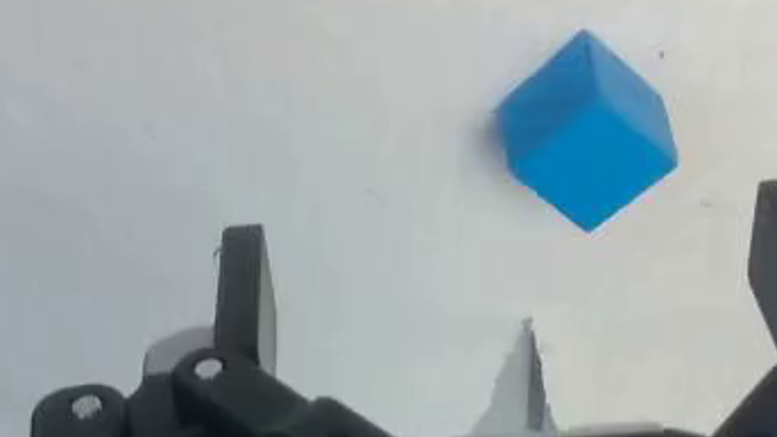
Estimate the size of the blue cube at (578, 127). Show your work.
Actual size ≈ 6.8 cm
Endpoints: (532, 73), (637, 195)
Apparent size = √((637 - 532)² + (195 - 73)²) = 161 px
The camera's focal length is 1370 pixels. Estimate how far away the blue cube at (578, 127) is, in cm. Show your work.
Depth = focal length · actual size / apparent size = 1370 · 6.8 / 161 = 57.9 cm
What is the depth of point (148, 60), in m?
0.57
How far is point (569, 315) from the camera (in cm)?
68.0
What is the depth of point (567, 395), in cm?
71.9
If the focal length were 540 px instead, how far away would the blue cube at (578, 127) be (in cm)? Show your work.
Depth = focal length · actual size / apparent size = 540 · 6.8 / 161 = 22.8 cm
